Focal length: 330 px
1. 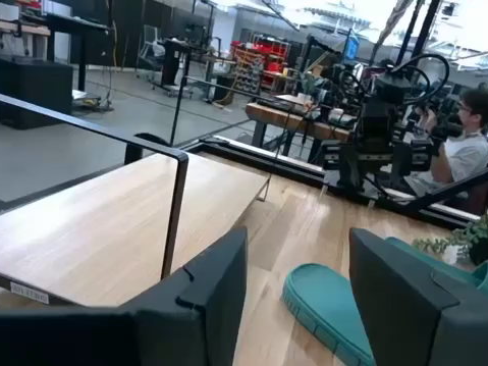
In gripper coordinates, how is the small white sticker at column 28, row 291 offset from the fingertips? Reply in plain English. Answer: Head 21.0 cm to the left, 11.6 cm down and 12.3 cm forward.
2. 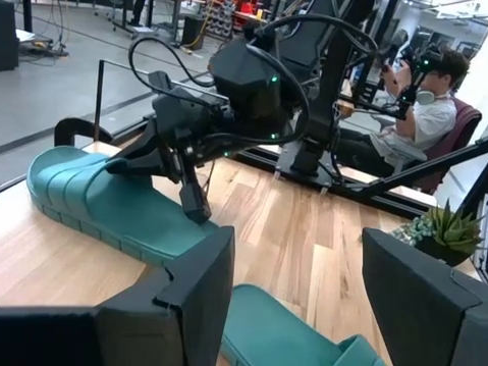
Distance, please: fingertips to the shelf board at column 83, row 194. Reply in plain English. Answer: Distance is 33.7 cm.
